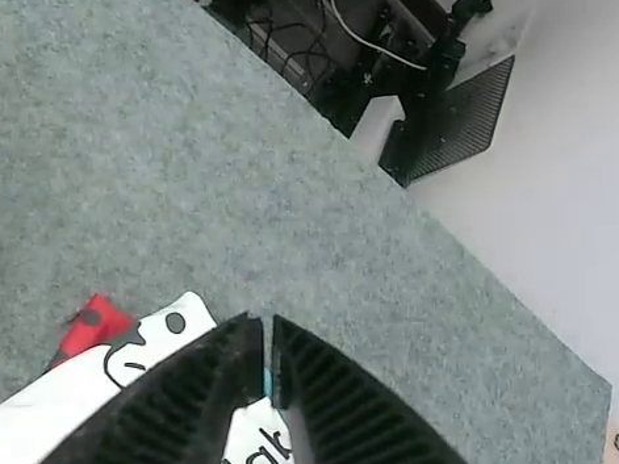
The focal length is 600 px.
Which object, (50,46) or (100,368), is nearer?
(100,368)

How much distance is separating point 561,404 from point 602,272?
0.803 ft

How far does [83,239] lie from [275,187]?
0.129m

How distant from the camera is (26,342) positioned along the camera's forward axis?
290 millimetres

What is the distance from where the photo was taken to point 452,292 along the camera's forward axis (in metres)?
0.457

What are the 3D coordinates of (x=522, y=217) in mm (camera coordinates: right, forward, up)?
(290, 822, 20)

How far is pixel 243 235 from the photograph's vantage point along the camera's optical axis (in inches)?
14.65

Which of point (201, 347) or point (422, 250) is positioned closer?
point (201, 347)

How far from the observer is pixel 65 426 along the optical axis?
0.234 m

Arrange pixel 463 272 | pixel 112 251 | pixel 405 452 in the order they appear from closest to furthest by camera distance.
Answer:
pixel 405 452
pixel 112 251
pixel 463 272

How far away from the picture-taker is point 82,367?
0.841 feet

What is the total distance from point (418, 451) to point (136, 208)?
0.907 ft

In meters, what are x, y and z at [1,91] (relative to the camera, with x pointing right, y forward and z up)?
(-0.162, 0.315, 0.074)

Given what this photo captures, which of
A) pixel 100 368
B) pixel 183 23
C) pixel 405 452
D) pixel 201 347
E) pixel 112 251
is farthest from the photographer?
pixel 183 23

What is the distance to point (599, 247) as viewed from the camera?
2.293 feet

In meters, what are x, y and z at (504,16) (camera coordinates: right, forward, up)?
(0.376, 1.175, 0.417)

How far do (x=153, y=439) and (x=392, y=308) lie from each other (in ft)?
1.117

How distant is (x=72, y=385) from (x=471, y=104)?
96.9cm

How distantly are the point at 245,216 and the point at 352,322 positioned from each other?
10.3 centimetres

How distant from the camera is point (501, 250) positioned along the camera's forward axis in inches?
32.15

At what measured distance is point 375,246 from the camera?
42.8 cm

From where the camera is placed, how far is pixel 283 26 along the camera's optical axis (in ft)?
4.457

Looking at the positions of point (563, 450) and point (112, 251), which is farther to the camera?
point (563, 450)
